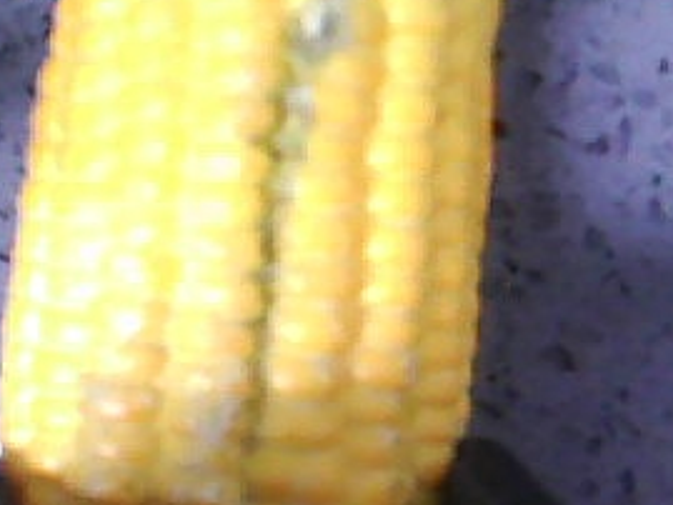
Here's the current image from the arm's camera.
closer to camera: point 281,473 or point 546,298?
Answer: Point 281,473 sits closer.
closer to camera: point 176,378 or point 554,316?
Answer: Point 176,378 sits closer.
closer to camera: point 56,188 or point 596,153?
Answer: Point 56,188 sits closer.
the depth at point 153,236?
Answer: 3.7 inches from the camera.
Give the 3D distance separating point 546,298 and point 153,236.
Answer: Straight line: 2.2 inches.
